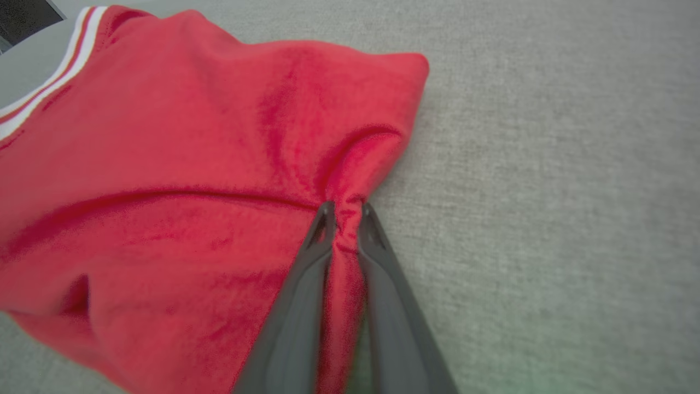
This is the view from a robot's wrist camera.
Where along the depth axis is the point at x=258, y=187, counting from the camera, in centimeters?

9.3 centimeters

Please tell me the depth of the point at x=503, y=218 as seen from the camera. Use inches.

3.4 inches

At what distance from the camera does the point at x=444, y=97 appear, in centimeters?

12.0 centimeters

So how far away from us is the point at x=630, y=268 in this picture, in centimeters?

7.3 centimeters

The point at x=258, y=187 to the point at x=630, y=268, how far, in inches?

4.6 inches

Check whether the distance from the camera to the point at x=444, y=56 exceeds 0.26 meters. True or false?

false

